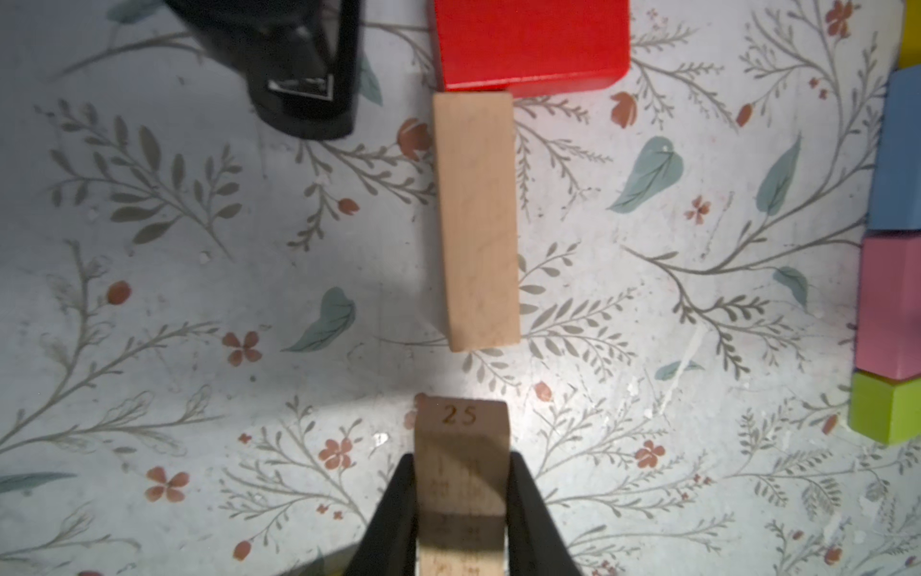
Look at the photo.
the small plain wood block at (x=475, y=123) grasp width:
24 millimeters
